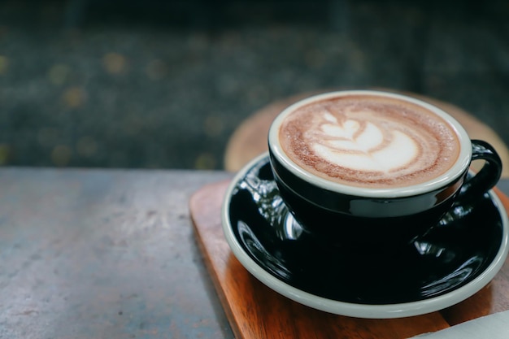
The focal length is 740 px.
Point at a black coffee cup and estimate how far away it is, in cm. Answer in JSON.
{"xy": [379, 203], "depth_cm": 34.0}
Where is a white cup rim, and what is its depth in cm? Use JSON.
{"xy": [374, 191], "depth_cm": 33.9}
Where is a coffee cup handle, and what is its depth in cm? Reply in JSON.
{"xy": [483, 175], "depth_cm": 38.9}
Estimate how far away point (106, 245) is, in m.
0.42
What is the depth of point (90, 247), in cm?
42.1
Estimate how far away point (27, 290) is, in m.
0.39
